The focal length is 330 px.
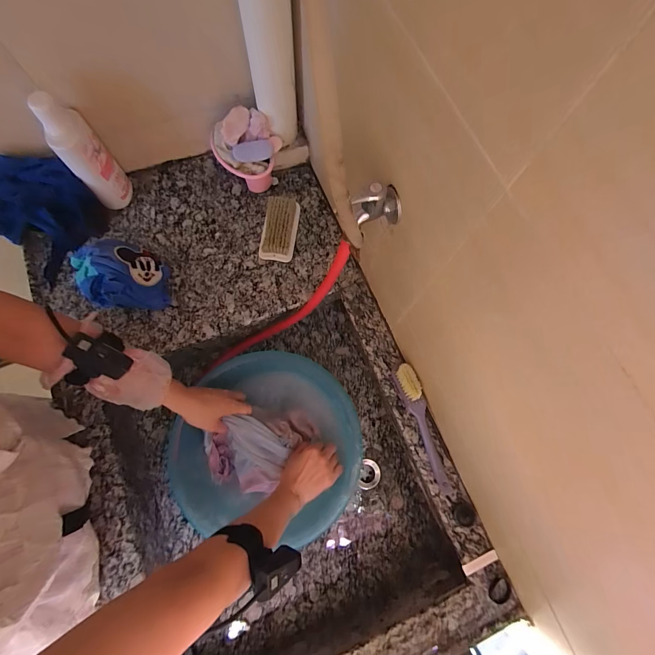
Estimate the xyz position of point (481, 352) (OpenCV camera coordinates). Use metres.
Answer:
(0.173, 0.028, 0.373)

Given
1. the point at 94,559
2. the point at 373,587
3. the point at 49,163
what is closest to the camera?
the point at 94,559

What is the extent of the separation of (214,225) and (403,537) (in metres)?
0.760

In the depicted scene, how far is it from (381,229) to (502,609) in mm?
620

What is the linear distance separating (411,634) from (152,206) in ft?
2.937

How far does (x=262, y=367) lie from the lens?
67.8 cm

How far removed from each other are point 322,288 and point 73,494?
0.457 meters

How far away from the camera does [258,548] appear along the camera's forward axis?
0.408 m

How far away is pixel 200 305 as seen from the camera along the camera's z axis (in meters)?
0.636

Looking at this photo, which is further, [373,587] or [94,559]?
[373,587]

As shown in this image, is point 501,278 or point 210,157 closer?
point 501,278

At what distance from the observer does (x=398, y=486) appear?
71.8 centimetres

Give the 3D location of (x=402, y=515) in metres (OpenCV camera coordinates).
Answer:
(0.158, 0.398, 0.701)

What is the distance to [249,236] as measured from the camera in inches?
26.95

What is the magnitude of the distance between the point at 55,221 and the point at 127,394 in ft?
1.297

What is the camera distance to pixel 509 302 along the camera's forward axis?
0.303 m

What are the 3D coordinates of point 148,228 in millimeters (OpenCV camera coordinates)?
(-364, -201, 676)

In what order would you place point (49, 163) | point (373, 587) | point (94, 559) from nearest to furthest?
point (94, 559)
point (49, 163)
point (373, 587)

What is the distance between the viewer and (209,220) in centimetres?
68.8

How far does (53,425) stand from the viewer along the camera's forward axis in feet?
1.612

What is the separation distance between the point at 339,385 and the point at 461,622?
41.3 centimetres

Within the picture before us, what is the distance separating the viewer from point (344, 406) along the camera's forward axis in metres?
0.645

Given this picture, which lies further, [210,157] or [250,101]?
[210,157]
